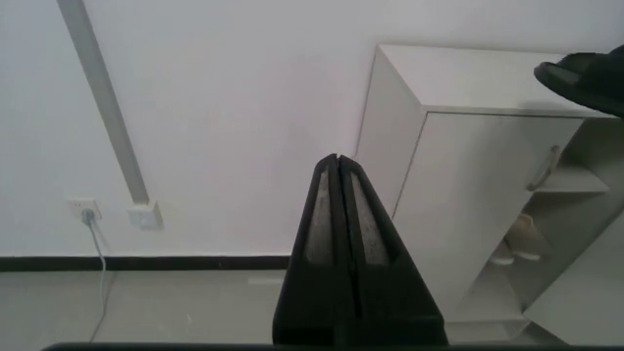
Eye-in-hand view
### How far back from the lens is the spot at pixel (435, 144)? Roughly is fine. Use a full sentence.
In camera coordinates, the spot at pixel (435, 144) has a depth of 42cm.

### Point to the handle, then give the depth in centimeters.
(546, 168), 46cm

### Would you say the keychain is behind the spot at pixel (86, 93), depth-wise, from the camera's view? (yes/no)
This photo doesn't show any keychain.

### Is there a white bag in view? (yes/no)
no

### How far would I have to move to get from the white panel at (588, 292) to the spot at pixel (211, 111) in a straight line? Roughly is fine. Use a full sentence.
The estimated distance from the spot at pixel (211, 111) to the white panel at (588, 292) is 87cm.

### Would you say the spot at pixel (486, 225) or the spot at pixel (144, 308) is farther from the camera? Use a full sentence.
Looking at the spot at pixel (486, 225) and the spot at pixel (144, 308), the one further back is the spot at pixel (144, 308).

